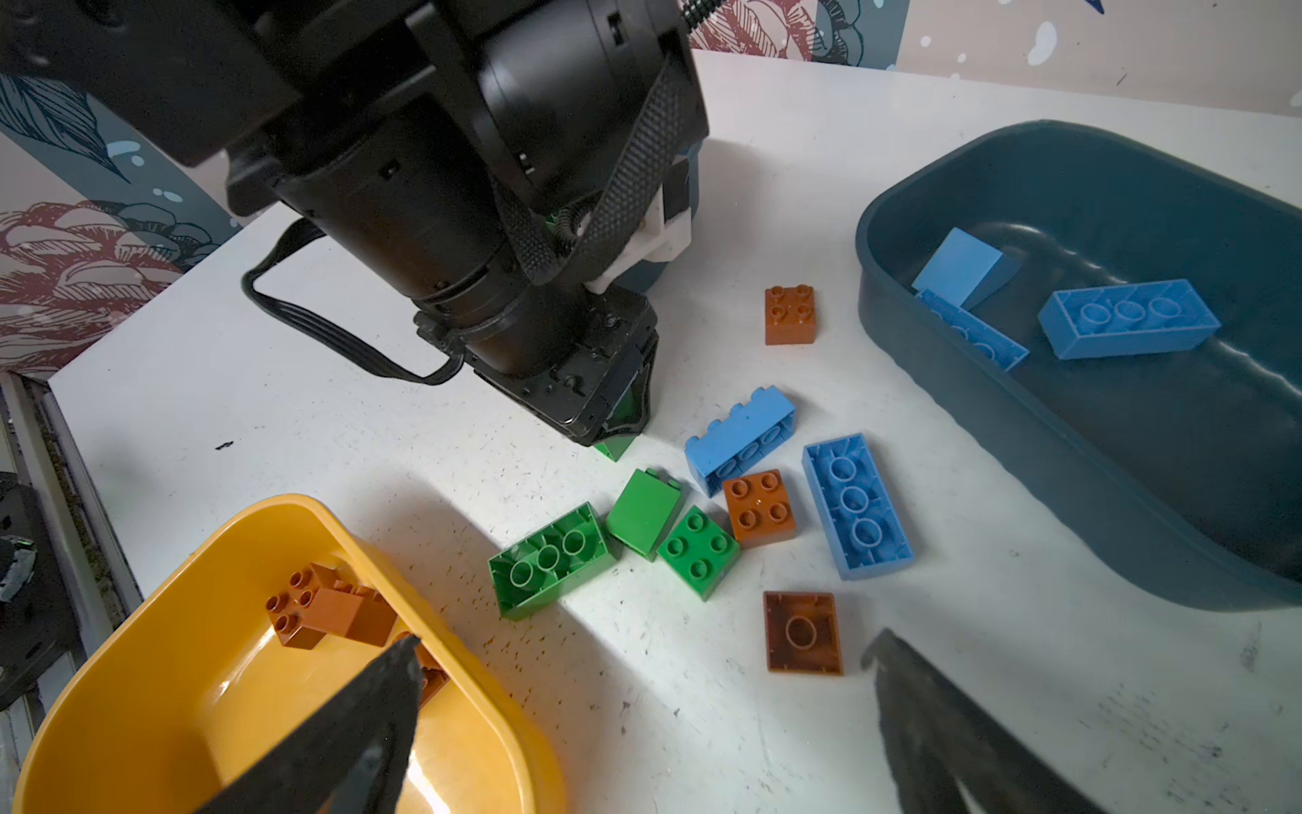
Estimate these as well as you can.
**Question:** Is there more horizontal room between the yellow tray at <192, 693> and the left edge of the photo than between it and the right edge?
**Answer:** no

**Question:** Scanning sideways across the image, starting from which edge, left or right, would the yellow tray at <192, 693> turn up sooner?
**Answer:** left

